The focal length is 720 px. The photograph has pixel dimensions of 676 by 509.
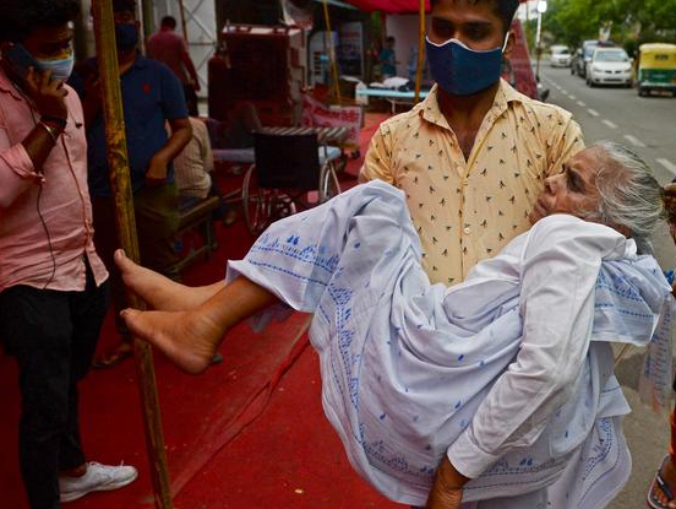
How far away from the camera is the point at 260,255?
1.60 metres

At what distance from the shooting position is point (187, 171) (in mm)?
5954

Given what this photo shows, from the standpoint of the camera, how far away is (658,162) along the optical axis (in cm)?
1120

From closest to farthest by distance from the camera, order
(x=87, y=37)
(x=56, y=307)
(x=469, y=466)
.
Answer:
(x=469, y=466) < (x=56, y=307) < (x=87, y=37)

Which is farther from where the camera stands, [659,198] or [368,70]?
[368,70]

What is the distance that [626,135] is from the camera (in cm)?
1456

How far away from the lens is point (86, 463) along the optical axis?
3.14 metres

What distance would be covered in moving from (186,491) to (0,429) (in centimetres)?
116

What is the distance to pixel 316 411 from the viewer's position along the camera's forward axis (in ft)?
12.9

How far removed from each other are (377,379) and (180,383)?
114 inches

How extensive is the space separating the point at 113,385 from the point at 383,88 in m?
11.6

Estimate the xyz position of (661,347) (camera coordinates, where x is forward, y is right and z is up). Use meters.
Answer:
(1.80, 0.82, -0.24)

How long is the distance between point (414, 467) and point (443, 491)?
8 centimetres

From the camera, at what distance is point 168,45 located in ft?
30.5

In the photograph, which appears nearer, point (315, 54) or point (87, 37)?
point (87, 37)

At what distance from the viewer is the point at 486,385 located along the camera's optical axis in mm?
1482

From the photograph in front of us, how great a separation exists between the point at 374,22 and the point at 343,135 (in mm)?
14985

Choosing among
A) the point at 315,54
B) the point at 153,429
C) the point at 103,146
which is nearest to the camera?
the point at 153,429

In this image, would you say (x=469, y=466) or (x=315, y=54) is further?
(x=315, y=54)

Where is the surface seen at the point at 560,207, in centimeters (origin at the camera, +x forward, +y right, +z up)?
(166, 52, 11)

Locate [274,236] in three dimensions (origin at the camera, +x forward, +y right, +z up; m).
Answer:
(1.61, -0.14, 0.04)

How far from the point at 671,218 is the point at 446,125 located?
649 millimetres

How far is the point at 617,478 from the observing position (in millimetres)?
1869
